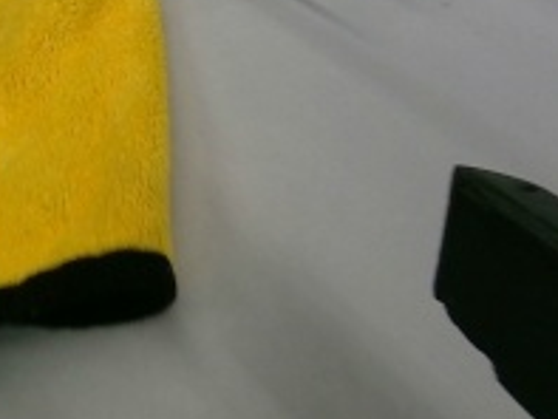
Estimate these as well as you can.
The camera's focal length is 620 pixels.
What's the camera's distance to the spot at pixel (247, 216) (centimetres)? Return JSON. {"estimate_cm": 17.1}
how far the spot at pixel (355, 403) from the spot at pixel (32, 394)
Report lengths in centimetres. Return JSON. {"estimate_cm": 7.6}
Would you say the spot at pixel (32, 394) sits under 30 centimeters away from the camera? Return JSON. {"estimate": true}
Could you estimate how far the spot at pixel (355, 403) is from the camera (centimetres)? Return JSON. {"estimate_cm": 14.9}
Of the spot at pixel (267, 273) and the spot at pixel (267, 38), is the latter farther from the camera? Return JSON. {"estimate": true}
